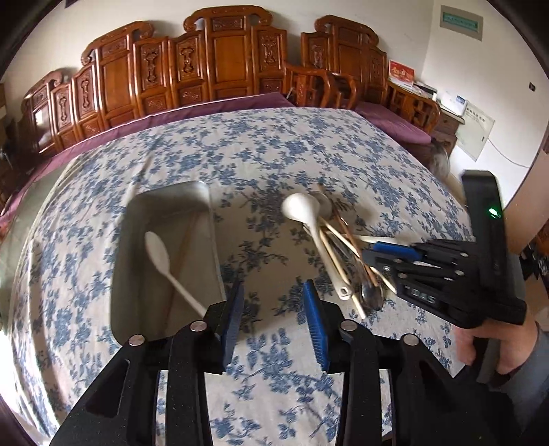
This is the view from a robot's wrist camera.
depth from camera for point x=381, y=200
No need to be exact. 346 mm
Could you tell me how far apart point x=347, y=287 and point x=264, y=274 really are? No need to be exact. 101 mm
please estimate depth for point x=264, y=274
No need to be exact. 248 mm
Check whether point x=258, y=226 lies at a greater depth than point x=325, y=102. no
